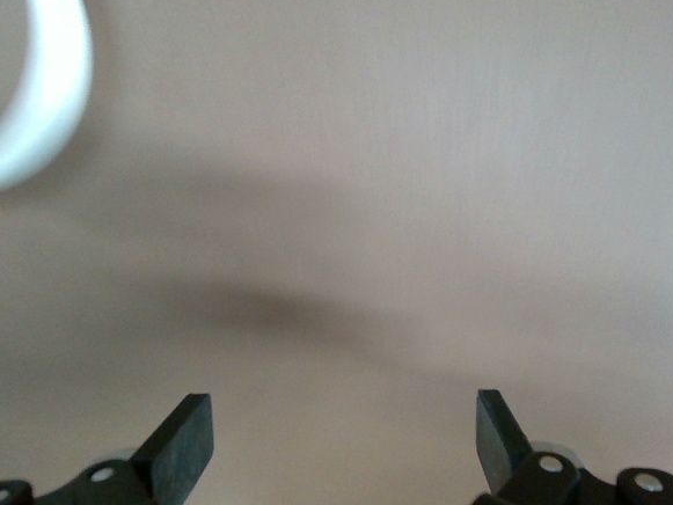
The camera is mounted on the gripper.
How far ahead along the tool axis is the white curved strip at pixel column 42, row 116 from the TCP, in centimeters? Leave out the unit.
5.2
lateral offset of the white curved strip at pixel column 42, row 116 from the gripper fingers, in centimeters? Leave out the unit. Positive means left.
14.4
